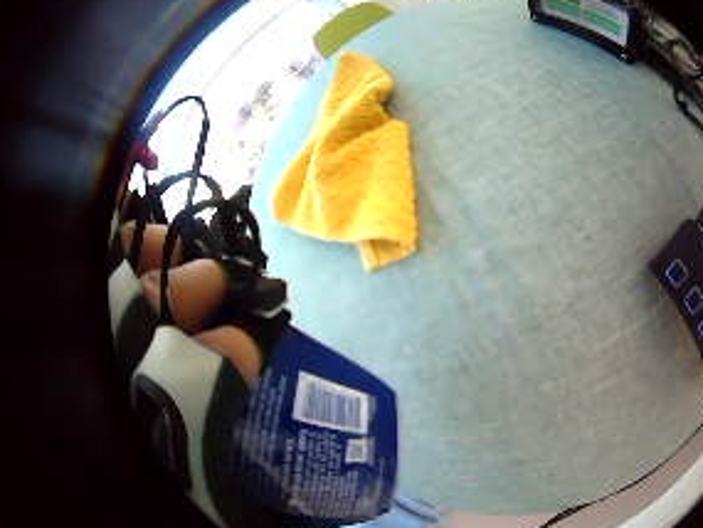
In camera coordinates, the point at 501,94 has a depth of 0.078 metres.
Straight-line distance, the point at 482,144 to the point at 427,334: 0.128 metres.
The distance from the camera to the point at 452,361 comes out to 0.103 metres.
Straight-line distance, the point at 452,361 to the point at 435,356: 0.012 metres.
The camera is separated from the point at 435,356 by 0.112 metres.
The image puts the point at 437,388 at a depth of 0.110 metres.
